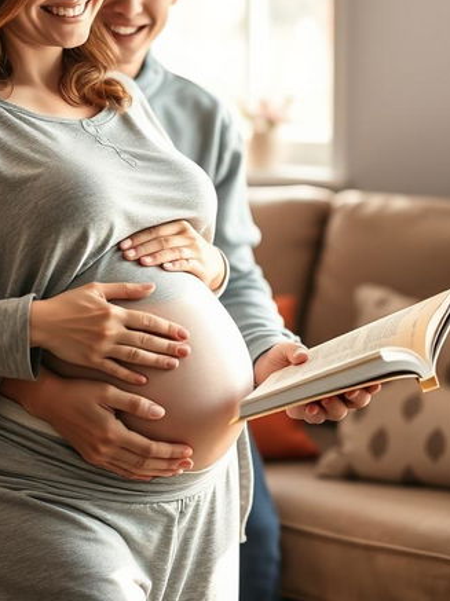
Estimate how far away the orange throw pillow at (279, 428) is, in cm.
285.4
